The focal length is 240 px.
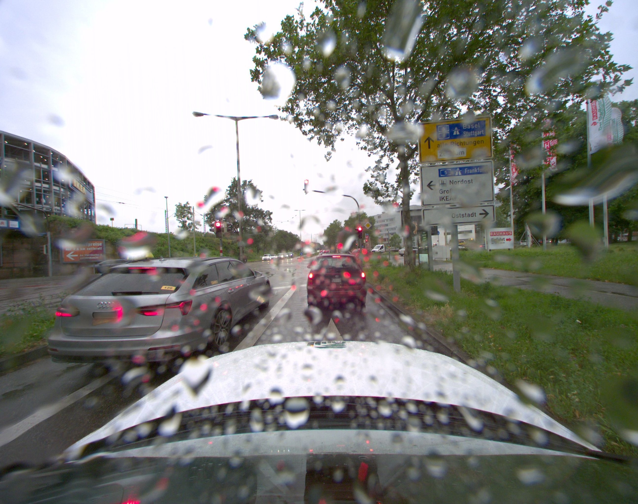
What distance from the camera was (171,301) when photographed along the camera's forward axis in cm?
295

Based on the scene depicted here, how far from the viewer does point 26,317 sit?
14.4ft

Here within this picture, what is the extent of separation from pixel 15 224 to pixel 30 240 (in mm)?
2337

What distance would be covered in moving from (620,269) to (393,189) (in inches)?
396

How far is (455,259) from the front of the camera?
2021cm

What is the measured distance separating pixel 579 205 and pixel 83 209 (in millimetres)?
118465

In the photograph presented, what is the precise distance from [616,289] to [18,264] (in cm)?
4669

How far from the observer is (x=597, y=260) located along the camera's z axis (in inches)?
441

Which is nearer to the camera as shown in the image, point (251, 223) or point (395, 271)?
point (395, 271)

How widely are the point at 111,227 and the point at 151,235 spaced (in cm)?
747

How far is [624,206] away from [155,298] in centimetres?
1326

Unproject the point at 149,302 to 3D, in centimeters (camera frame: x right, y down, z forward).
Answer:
(-209, 62, 287)

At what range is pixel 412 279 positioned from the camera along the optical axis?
28.6 ft

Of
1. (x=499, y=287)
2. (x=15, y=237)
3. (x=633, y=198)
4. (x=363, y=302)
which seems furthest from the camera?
(x=15, y=237)

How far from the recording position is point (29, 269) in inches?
1061

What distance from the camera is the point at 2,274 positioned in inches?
1017

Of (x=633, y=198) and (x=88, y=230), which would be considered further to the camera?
(x=88, y=230)

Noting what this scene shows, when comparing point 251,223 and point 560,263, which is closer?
point 560,263

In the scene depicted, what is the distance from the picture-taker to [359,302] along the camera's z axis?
6105mm

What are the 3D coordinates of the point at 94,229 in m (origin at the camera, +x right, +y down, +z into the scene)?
(-29.95, -2.68, 31.25)

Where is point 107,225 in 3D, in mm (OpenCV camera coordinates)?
(-31285, -3584, 34514)

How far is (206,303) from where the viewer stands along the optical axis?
333 cm

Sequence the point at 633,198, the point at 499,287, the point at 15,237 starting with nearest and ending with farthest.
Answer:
the point at 499,287 → the point at 633,198 → the point at 15,237
